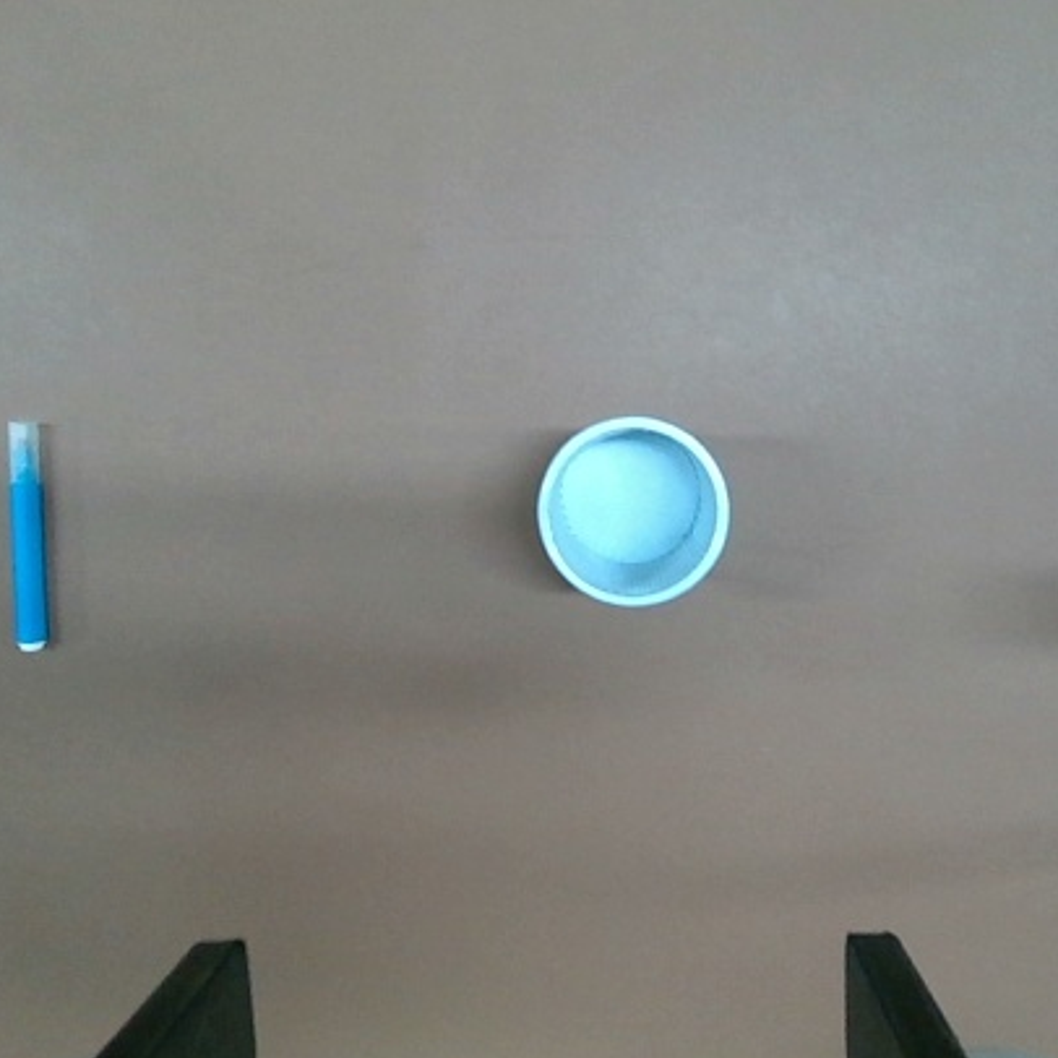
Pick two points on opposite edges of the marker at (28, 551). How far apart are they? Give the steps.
True size: about 12.9 cm
Endpoints: (23, 422), (33, 649)
Size in the image = sqrt((33 - 23)^2 + (649 - 422)^2) = 227 px
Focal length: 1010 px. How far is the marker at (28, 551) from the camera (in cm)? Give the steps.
Depth = focal length * true size / size in the image = 1010 * 12.9 / 227 = 57.4 cm
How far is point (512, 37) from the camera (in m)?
0.524
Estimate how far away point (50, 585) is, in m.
0.583
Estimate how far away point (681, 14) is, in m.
0.521
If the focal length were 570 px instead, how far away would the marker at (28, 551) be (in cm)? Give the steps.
Depth = focal length * true size / size in the image = 570 * 12.9 / 227 = 32.4 cm
